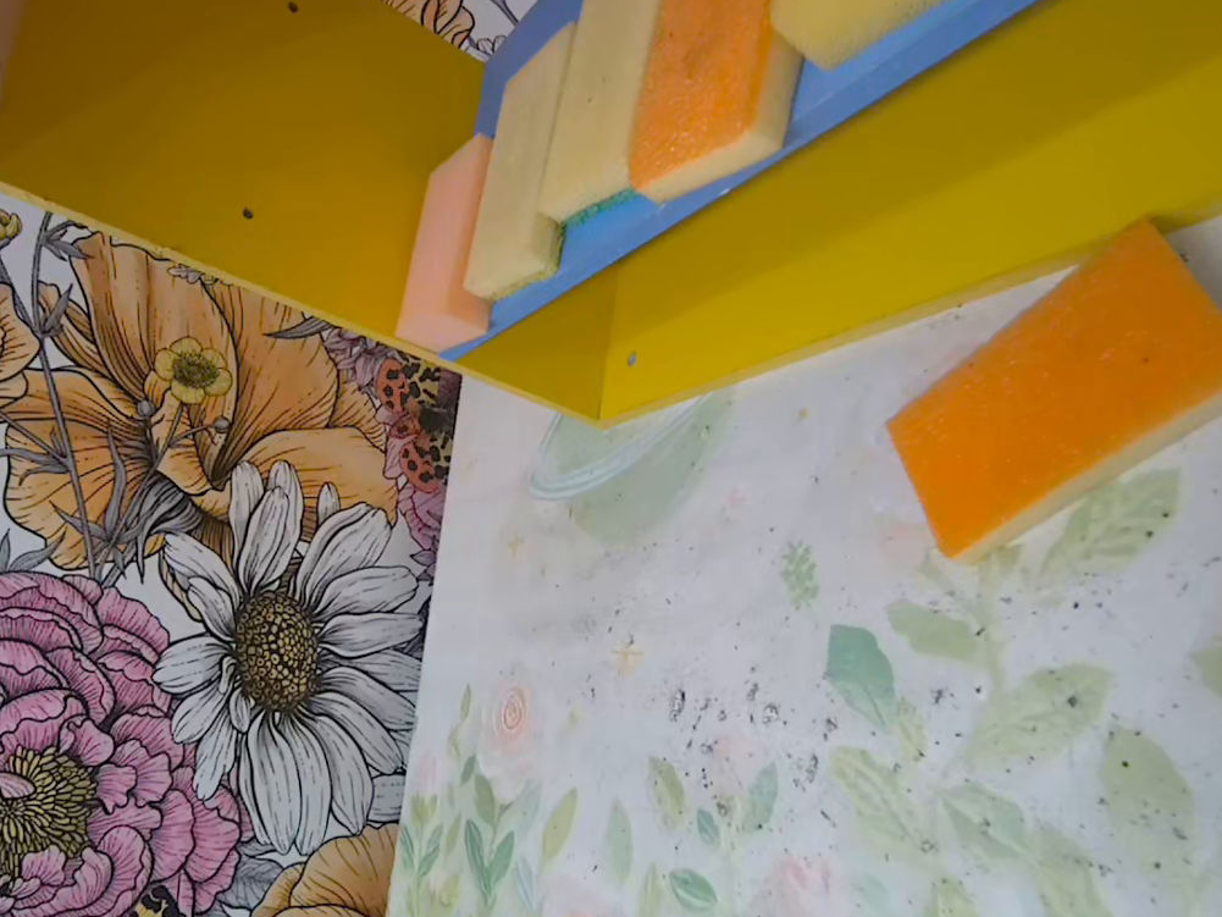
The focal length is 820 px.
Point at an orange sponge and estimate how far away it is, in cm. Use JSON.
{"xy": [1073, 390], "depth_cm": 30.6}
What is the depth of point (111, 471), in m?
0.714
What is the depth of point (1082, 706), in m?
0.300
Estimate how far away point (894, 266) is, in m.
0.399
